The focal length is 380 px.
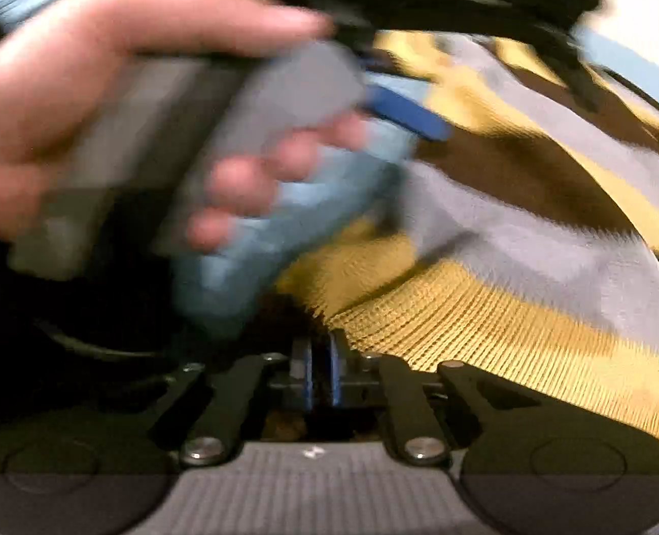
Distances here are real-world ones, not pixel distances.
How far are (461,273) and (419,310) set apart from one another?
0.113ft

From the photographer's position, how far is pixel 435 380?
9.0cm

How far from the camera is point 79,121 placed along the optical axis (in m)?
0.081

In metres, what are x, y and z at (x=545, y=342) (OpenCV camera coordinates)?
(0.107, 0.038, 0.164)

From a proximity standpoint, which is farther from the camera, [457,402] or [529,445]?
[457,402]

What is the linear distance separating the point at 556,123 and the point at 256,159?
31.6 cm

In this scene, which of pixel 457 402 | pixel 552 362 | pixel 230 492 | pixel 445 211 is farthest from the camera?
pixel 445 211

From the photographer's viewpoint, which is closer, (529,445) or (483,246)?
(529,445)

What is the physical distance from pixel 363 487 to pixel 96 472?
42mm

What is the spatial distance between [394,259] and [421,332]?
4.2 centimetres

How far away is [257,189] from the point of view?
0.112 meters

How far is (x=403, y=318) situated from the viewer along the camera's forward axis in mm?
174

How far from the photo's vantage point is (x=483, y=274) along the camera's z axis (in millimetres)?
191

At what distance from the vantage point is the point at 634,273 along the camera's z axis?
188mm

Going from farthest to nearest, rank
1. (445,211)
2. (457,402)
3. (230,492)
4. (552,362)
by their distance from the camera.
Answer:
(445,211), (552,362), (457,402), (230,492)

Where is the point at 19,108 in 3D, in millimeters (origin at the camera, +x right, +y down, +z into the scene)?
(-81, -41, 67)

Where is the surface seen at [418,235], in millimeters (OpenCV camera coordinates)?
(49, -17, 203)

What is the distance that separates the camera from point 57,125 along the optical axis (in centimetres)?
7.8

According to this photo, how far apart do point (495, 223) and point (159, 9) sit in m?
0.203

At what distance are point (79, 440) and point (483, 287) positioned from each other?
18.4 cm

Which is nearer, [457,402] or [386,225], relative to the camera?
[457,402]

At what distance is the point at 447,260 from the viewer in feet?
0.641

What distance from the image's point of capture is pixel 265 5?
0.078m
